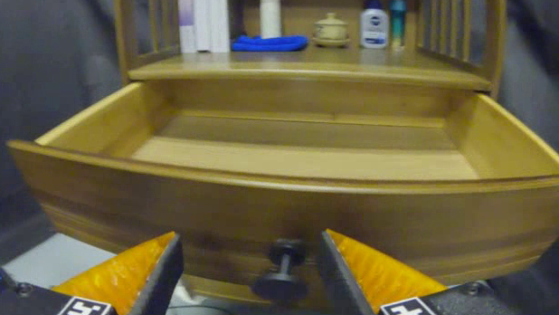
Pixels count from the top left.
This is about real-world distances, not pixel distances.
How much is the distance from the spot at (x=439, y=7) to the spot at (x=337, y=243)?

557 millimetres

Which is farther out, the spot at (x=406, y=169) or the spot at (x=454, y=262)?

the spot at (x=406, y=169)

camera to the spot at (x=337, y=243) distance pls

141 millimetres

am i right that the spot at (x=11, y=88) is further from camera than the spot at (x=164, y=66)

yes

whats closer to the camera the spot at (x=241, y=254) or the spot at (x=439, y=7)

the spot at (x=241, y=254)

